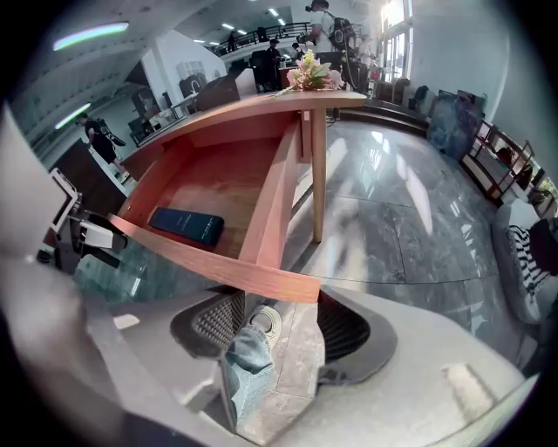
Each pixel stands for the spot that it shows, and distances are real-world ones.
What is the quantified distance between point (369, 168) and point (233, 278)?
0.972 metres

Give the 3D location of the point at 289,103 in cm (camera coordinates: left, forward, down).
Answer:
(-1.1, 13.9, -15.6)

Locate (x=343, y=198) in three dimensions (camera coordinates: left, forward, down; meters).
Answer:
(-0.311, 0.601, -0.110)

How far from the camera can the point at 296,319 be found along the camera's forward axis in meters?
0.346

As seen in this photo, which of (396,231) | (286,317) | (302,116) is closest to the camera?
(302,116)

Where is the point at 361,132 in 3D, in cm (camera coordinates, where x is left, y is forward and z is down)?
(-87.7, 112.9, -96.4)

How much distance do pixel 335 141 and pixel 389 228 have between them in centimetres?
89.6

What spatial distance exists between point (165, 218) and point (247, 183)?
0.533ft

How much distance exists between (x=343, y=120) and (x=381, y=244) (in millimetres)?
1857

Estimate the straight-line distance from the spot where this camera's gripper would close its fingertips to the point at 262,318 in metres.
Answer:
0.319

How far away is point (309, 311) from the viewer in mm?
356

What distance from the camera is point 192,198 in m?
0.231

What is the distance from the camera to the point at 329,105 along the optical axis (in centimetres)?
14.3

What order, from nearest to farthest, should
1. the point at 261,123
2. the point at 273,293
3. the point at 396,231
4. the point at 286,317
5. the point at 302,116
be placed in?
the point at 273,293, the point at 302,116, the point at 261,123, the point at 286,317, the point at 396,231

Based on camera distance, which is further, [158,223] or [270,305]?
[270,305]

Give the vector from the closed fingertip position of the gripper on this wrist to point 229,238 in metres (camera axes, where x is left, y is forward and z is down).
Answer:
(0.066, 0.073, -0.028)

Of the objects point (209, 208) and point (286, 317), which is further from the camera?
point (286, 317)

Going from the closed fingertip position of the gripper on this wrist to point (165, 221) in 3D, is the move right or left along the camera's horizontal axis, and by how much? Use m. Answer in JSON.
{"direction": "left", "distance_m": 0.196}

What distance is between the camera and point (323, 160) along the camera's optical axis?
26.3 centimetres

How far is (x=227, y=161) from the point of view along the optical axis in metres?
0.265

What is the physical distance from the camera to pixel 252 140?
0.287 metres

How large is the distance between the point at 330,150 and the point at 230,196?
0.976 m

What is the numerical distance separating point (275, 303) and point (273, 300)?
0.010m

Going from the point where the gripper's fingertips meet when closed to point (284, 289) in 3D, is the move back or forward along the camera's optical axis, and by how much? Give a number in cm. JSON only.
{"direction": "back", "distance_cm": 2.2}

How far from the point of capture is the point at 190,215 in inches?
7.21

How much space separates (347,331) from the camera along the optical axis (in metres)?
0.063
